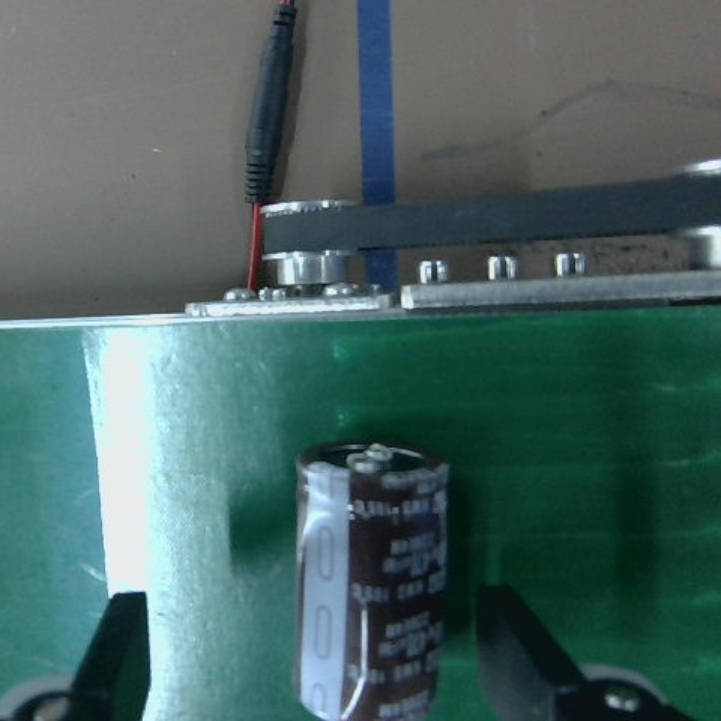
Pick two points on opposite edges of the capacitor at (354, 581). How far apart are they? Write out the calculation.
Real span ≈ 2.9 cm
Opposite edges: (299, 581), (445, 583)
Apparent span = √((445 - 299)² + (583 - 581)²) = 146 px
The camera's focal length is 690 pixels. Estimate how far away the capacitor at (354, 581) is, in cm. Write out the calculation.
Depth = focal length · real span / apparent span = 690 · 2.9 / 146 = 13.7 cm
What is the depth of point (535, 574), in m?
0.153
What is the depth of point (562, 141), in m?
0.200
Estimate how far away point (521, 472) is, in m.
0.152
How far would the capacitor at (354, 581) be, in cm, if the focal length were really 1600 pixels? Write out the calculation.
Depth = focal length · real span / apparent span = 1600 · 2.9 / 146 = 31.8 cm
